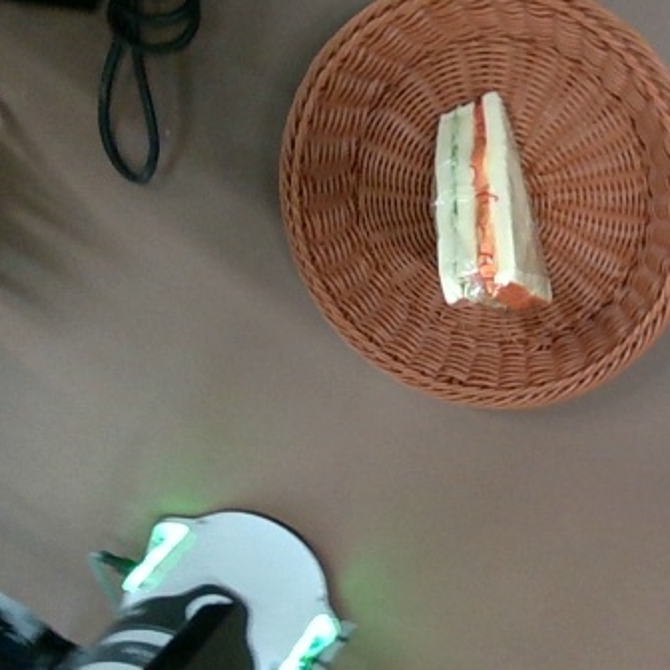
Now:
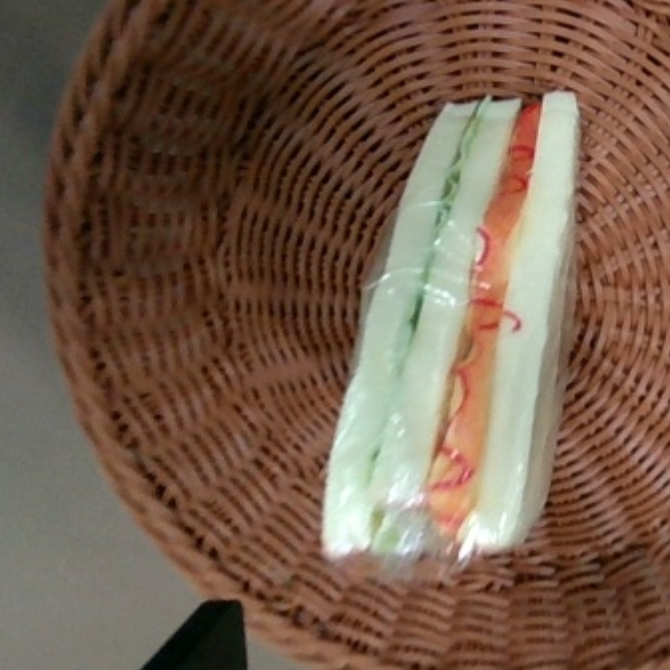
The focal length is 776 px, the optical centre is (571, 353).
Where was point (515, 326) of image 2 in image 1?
[495, 198]
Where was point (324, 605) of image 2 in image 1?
[462, 374]
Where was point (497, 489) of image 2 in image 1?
[504, 261]
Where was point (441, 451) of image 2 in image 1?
[480, 254]
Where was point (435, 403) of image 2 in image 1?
[472, 238]
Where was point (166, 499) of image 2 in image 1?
[375, 342]
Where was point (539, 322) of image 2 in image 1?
[505, 194]
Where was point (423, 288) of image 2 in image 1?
[455, 197]
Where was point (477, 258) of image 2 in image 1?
[473, 177]
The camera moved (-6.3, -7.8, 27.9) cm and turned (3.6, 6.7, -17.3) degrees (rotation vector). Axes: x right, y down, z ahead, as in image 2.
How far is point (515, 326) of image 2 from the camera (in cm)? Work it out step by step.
Same point in image 1: (495, 198)
Lens distortion: small
With the camera's turn undone = (495, 198) rotated by (-3.6, -6.7, 17.3) degrees = (448, 216)
Shift in y = 216 - 326 = -110 px
Pixels from centre = 216 - 353 = -137 px
Depth = (focal length * move down - pixels from centre * move ahead) / shift = (776 * (-7.8) - (-137) * 27.9) / (-110) = (-6052.8 - (-3822.3)) / (-110) = -2230.5 / (-110) = 20.3 cm
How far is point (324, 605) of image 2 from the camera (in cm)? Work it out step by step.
Same point in image 1: (462, 374)
Lens distortion: small
With the camera's turn undone = (462, 374) rotated by (-3.6, -6.7, 17.3) degrees = (360, 375)
Shift in y = 375 - 605 = -230 px
Pixels from centre = 375 - 353 = 22 px
Depth = (focal length * move down - pixels from centre * move ahead) / shift = (776 * (-7.8) - 22 * 27.9) / (-230) = (-6052.8 - 613.8) / (-230) = -6666.6 / (-230) = 29.0 cm
